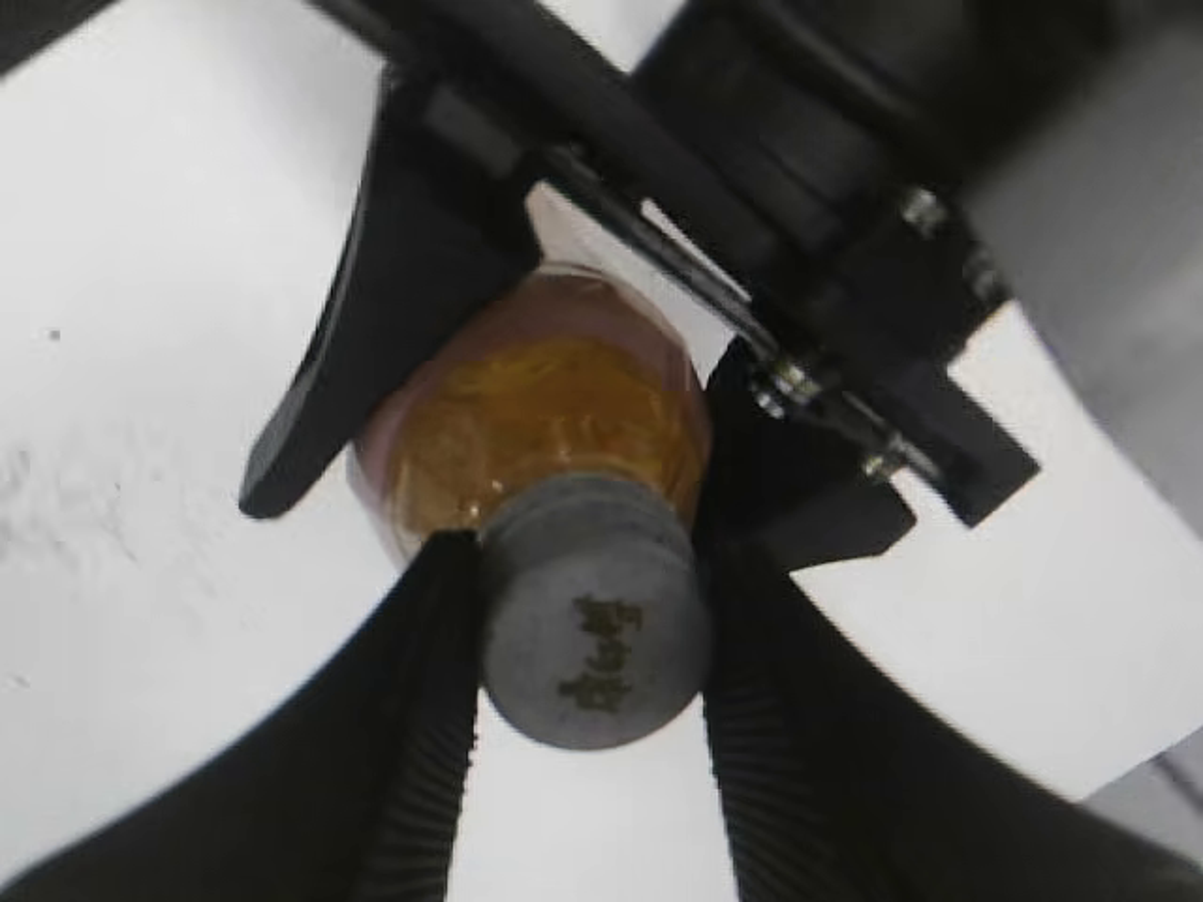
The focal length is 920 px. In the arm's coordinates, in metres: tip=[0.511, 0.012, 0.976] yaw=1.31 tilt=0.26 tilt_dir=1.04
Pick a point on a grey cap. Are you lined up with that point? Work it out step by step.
Grey cap: at (596, 637)
Going straight down, the gripper lands at: (597, 609)
Offset right in the image ≈ -0.004 m
Offset up in the image ≈ 0.010 m, ignoring height (the point only appears below the landing spot because of the viewpoint)
Image right, in the arm's axes = (cos(yaw), sin(yaw)) = (cos(1.31), sin(1.31)) = (0.258, 0.966)
Image up, in the arm's axes = (-sin(yaw), cos(yaw)) = (-0.966, 0.258)
Move = offset right * image right + offset up * image up = -0.004 * (0.258, 0.966) + 0.010 * (-0.966, 0.258) = (-0.011, -0.001) m
Goal = tip + move = (0.511, 0.012) + (-0.011, -0.001) = (0.500, 0.011) m
Distance to move = sqrt((-0.011)^2 + (-0.001)^2) = 0.011 m
Lined up (within 0.02 m)? 0.011 < 0.02, so yes
